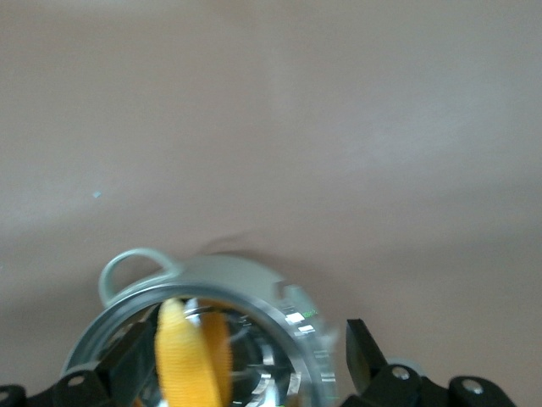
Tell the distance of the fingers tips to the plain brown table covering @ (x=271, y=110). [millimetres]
Approximately 293 millimetres.
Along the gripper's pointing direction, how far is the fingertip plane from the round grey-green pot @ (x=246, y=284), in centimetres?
Approximately 13.3 centimetres.
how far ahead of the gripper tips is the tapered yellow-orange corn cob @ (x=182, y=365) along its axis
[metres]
Approximately 0.083 metres.
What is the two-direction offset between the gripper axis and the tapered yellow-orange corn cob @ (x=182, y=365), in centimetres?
Left 5.9 centimetres, then down 7.5 centimetres.
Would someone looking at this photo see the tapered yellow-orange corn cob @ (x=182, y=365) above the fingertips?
No.
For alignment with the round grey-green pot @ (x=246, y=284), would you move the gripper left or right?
Left.
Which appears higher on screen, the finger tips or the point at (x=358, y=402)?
The finger tips.
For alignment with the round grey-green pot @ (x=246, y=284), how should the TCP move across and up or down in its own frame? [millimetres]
Left 13 millimetres, then down 28 millimetres.
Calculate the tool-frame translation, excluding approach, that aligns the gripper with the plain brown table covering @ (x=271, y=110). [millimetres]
Right 11 millimetres, then up 146 millimetres.
